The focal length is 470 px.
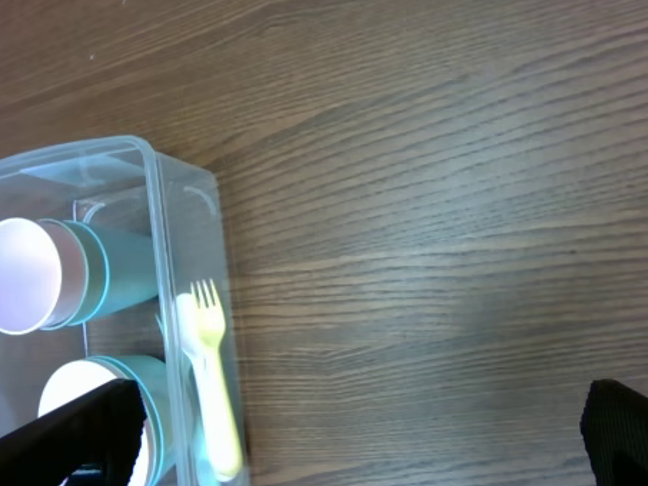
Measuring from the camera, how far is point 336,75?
1.221 feet

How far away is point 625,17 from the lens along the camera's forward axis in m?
0.301

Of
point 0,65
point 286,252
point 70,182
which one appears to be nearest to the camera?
point 286,252

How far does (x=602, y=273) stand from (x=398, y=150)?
170 millimetres

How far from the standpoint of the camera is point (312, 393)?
1.241 ft

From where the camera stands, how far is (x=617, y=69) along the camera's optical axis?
0.992 feet

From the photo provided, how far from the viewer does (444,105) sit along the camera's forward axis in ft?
1.125

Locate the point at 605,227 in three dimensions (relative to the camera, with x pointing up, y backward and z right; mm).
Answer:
(10, -305, 194)

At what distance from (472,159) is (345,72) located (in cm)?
12.4

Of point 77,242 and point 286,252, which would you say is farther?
point 286,252

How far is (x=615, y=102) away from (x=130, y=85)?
407mm

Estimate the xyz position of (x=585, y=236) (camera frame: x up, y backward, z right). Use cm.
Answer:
(0.4, -30.9, 18.2)

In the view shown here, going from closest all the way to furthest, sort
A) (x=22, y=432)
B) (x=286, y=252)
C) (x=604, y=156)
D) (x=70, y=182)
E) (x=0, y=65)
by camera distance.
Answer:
1. (x=22, y=432)
2. (x=604, y=156)
3. (x=286, y=252)
4. (x=70, y=182)
5. (x=0, y=65)

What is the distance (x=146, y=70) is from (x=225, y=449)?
13.39 inches

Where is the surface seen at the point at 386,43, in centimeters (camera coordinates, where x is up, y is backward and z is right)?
(15.6, -35.8, 5.0)

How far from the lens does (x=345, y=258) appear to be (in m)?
0.369

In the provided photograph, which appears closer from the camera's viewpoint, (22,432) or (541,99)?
(22,432)

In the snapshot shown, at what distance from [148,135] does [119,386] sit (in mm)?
385

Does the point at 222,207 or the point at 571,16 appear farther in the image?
the point at 222,207

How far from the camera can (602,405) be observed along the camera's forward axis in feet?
0.279

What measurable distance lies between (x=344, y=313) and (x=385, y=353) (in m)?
0.045

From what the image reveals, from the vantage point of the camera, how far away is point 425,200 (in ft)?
1.140

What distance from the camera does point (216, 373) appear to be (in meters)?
0.389
